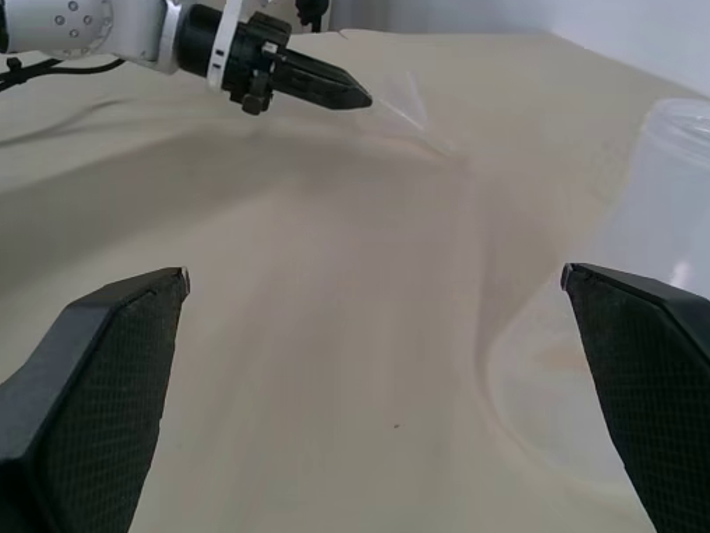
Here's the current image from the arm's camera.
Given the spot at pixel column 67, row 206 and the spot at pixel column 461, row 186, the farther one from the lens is the spot at pixel column 461, row 186.
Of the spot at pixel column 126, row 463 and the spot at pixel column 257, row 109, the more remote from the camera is the spot at pixel column 257, row 109.
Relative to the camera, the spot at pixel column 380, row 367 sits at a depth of 25.5 centimeters.
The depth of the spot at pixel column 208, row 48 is 35.5 centimeters.
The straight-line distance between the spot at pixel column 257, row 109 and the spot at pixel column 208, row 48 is 5.1 centimeters.
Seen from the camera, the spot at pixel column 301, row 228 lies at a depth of 34.9 centimeters.
